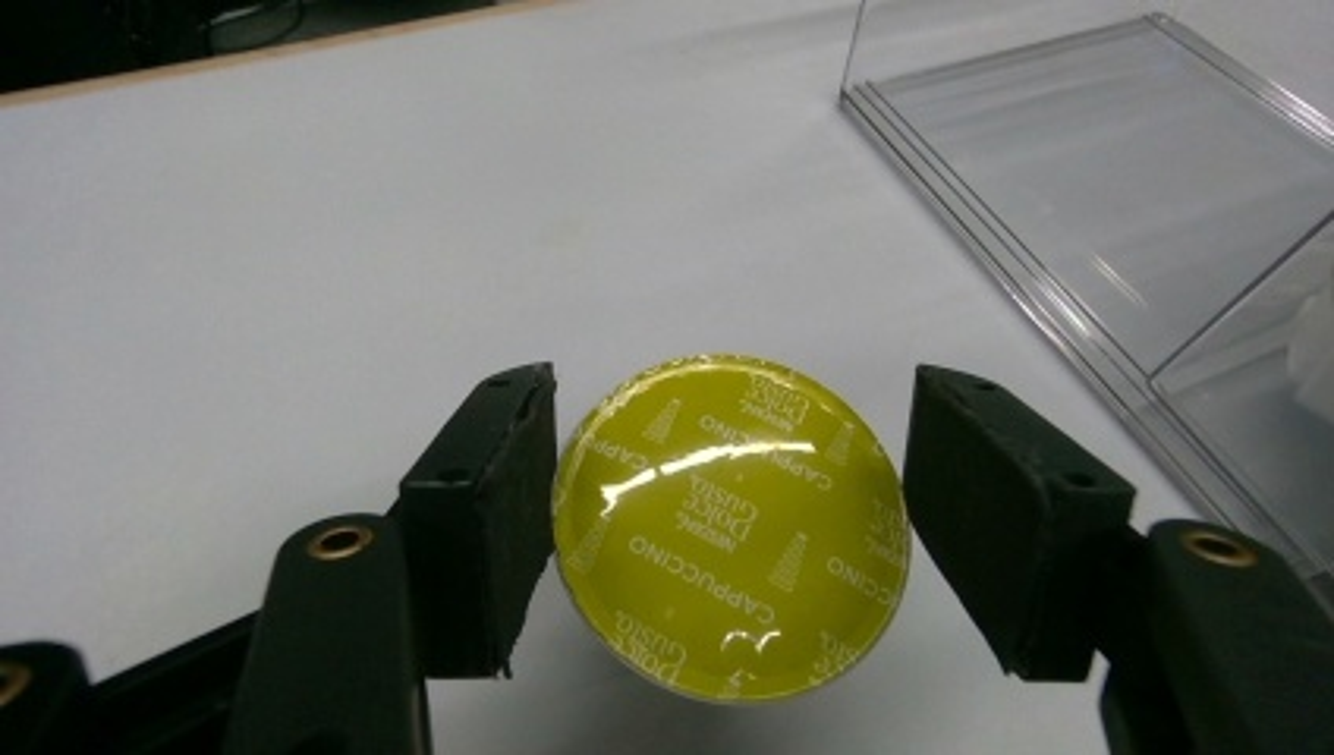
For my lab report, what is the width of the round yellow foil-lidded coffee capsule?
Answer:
5 cm
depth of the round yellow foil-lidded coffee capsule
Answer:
9 cm
